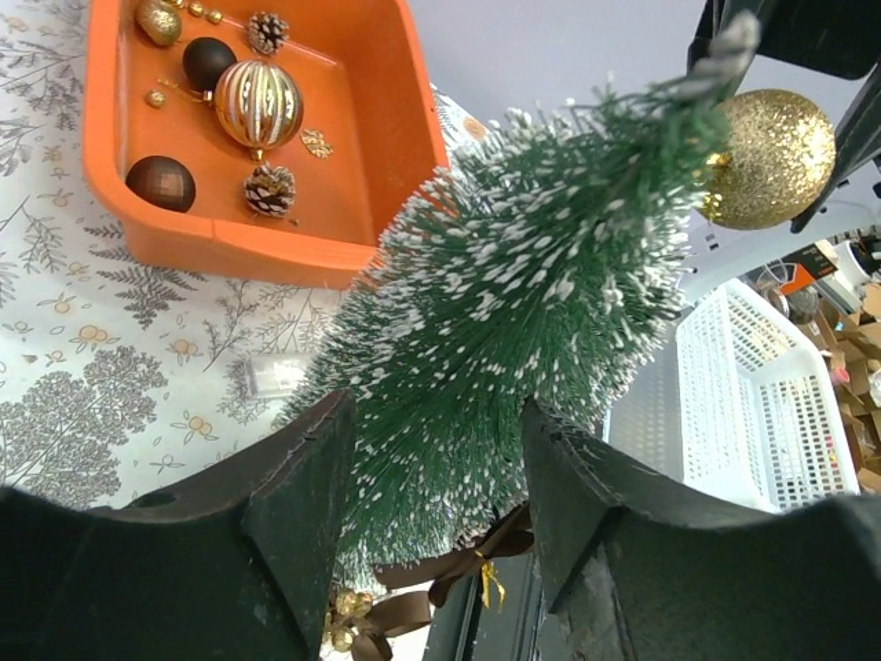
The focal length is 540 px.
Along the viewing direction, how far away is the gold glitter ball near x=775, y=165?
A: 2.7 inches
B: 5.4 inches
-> B
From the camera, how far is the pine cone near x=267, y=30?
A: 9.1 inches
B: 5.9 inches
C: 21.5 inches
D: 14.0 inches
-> C
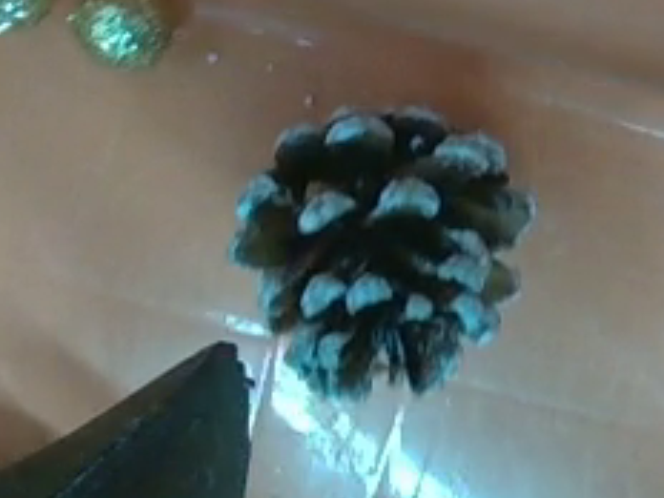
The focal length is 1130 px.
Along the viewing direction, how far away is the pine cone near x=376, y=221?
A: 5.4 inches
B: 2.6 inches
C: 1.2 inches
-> A
